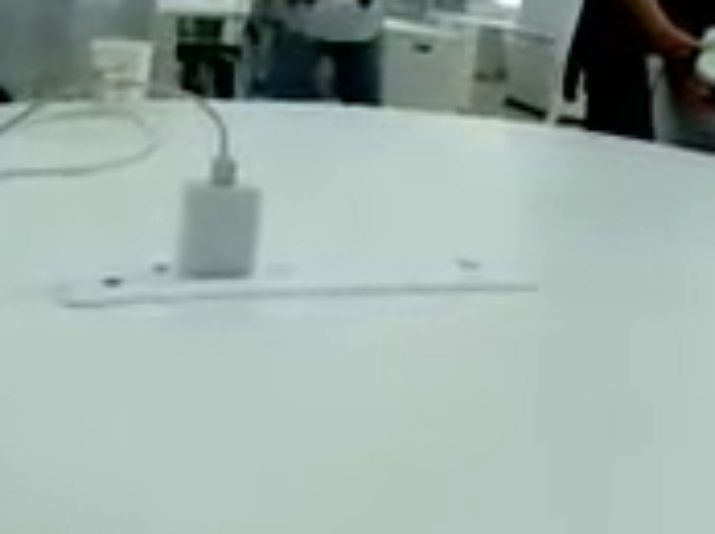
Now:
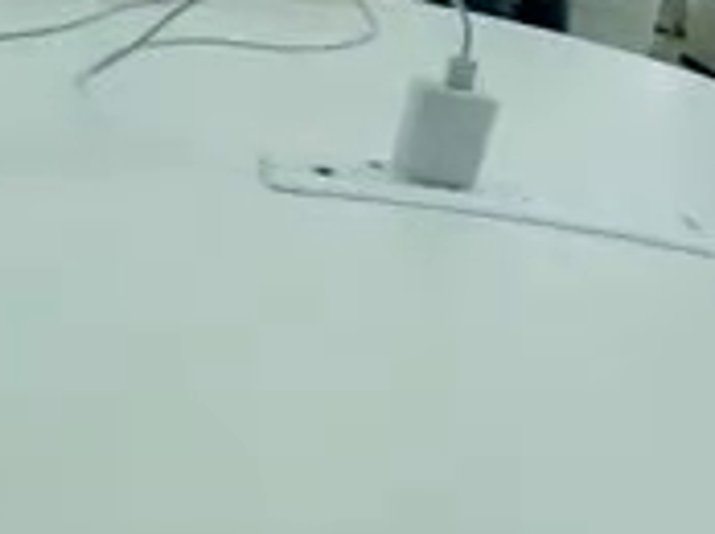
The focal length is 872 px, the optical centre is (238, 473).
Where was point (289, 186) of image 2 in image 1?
[82, 301]
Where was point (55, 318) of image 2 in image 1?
out of view
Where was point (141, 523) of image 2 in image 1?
out of view
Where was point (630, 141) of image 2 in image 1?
[416, 199]
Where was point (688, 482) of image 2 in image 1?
[457, 495]
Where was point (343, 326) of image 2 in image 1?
[130, 417]
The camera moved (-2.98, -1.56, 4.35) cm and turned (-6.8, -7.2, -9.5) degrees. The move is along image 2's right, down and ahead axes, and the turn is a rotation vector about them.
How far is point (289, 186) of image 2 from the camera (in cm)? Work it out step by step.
Same point in image 1: (82, 301)
Lens distortion: too large to triangulate
Depth by eye ≈ 39.8 cm
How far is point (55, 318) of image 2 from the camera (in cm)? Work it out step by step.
Same point in image 1: out of view, so can't triangulate
Depth by eye ≈ 29.1 cm
